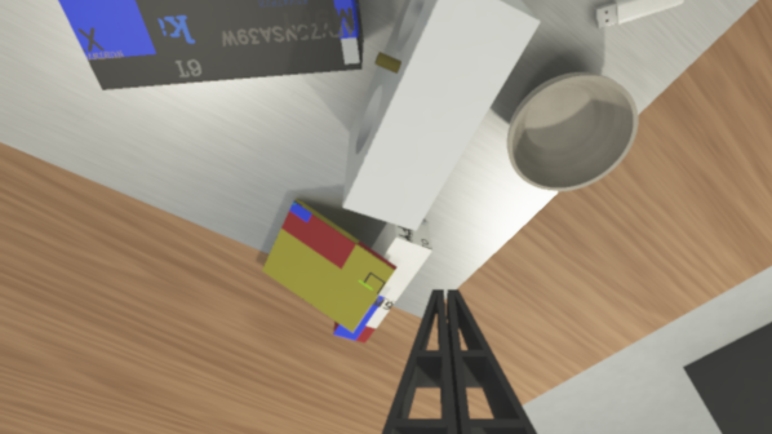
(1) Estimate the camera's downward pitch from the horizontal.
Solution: 52°
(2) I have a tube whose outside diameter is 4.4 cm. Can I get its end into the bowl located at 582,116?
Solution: Yes
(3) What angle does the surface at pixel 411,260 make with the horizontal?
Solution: 0°
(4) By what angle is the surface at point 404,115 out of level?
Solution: 0°
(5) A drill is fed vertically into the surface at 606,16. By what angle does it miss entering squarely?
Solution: 1°
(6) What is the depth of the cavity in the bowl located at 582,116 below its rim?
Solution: 2.8 cm
